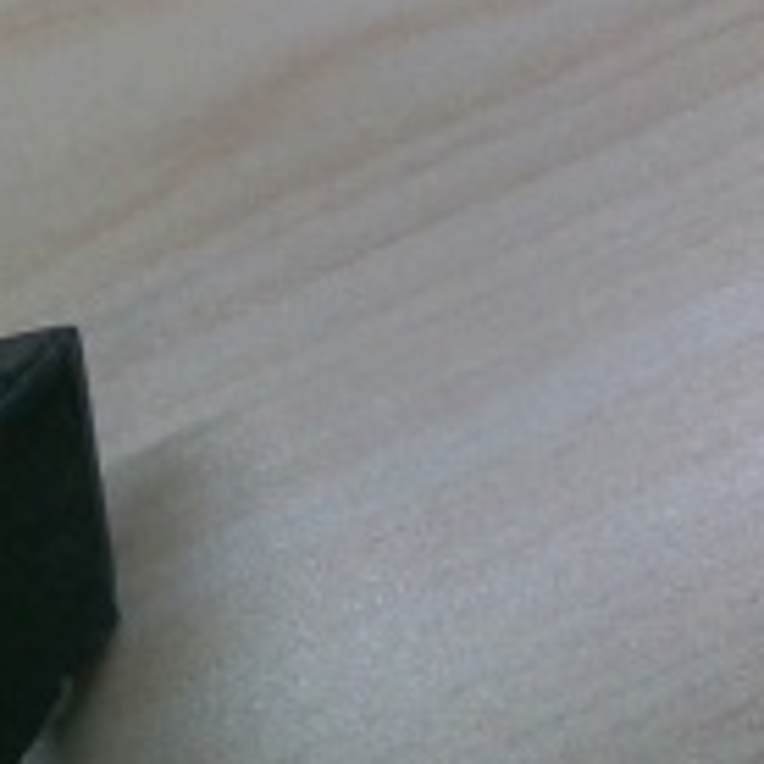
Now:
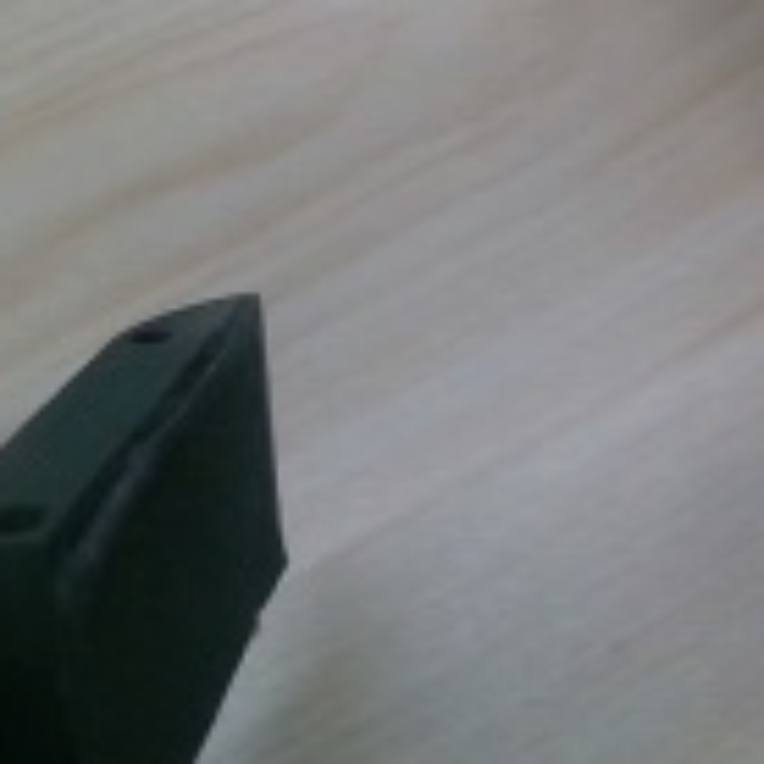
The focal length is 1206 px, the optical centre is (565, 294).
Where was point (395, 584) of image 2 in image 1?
[693, 529]
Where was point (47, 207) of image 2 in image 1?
[275, 44]
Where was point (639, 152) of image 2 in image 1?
out of view
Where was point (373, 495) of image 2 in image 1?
[665, 417]
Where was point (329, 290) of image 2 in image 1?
[611, 165]
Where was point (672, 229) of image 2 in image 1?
out of view
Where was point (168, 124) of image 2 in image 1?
out of view
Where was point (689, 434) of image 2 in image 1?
out of view
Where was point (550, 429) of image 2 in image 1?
out of view
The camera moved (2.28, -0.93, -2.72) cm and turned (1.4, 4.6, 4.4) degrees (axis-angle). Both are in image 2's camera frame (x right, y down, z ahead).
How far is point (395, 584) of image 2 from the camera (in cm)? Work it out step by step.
Same point in image 1: (693, 529)
Lens distortion: small
With the camera's turn undone = (693, 529) rotated by (-1.4, -4.6, -4.4) degrees = (615, 551)
Shift in x = 615 - 395 = 220 px
Pixels from centre = 615 - 565 = 50 px
Depth = (focal length · move right - pixels from centre · move ahead) / shift = (1206 · 2.28 - 50 · (-2.72)) / 220 = (2749.68 - (-136)) / 220 = 2885.68 / 220 = 13.1 cm
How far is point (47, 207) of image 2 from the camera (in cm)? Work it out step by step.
Same point in image 1: (275, 44)
Lens distortion: small
With the camera's turn undone = (275, 44) rotated by (-1.4, -4.6, -4.4) degrees = (154, 96)
Shift in y = 96 - 207 = -111 px
Pixels from centre = 96 - 294 = -198 px
Depth = (focal length · move down - pixels from centre · move ahead) / shift = (1206 · (-0.93) - (-198) · (-2.72)) / (-111) = (-1121.58 - 538.56) / (-111) = -1660.14 / (-111) = 15.0 cm
